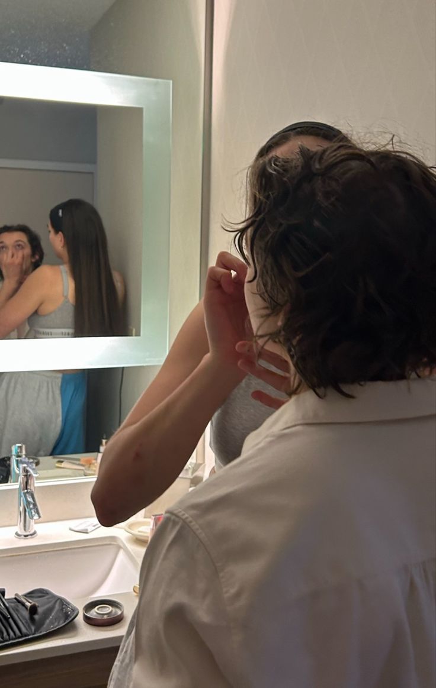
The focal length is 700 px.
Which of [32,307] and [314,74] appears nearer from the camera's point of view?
[314,74]

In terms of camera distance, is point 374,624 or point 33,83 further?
point 33,83

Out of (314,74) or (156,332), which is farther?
(156,332)

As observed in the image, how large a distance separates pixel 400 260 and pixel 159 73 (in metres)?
1.67

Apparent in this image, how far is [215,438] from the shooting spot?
103cm

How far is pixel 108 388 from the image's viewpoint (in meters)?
1.96

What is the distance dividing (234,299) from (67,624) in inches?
35.8

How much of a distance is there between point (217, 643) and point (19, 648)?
39.0 inches

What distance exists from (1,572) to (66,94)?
1220 millimetres

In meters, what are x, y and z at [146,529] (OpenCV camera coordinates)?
(-0.18, 0.48, 1.80)

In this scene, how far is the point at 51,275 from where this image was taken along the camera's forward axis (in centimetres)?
184

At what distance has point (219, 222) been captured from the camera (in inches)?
76.2

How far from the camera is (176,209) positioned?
2000mm

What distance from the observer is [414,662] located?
46 centimetres

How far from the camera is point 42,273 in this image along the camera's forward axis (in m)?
1.83

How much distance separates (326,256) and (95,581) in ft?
4.97

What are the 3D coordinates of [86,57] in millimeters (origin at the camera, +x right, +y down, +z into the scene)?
(-347, -757, 1842)

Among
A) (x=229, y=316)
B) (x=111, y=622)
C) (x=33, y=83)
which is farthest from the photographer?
(x=33, y=83)

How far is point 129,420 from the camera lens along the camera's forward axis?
0.96 m

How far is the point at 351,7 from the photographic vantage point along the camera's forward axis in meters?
1.28

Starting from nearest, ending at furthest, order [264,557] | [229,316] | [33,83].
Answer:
[264,557]
[229,316]
[33,83]

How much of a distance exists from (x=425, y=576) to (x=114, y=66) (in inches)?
68.4

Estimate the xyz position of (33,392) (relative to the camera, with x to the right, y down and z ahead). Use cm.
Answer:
(-49, 13, 187)
